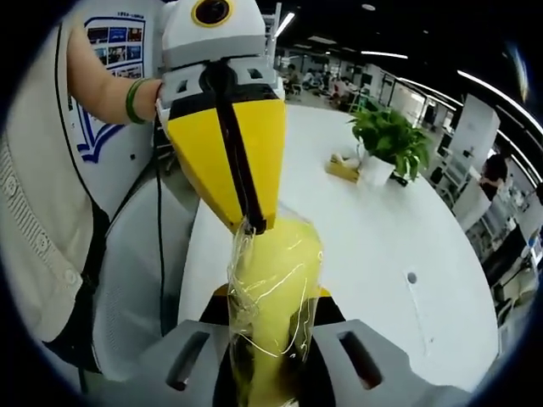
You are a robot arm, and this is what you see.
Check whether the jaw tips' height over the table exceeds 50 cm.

No

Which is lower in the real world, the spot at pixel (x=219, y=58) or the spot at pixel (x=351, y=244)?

It's the spot at pixel (x=351, y=244).

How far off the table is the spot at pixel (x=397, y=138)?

Its height is 23.6 cm.

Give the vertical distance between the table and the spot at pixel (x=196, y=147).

Its height is 34.8 cm.

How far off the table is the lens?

It's 37.5 cm up.

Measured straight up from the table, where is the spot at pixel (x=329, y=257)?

Its height is 0.0 cm.

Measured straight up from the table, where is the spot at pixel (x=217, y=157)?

It's 34.6 cm up.

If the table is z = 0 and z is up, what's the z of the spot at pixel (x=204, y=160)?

It's 34.6 cm up.

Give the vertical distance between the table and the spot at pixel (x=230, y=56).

Its height is 38.3 cm.

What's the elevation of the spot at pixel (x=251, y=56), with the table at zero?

It's 38.3 cm up.

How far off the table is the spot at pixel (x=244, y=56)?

It's 38.3 cm up.

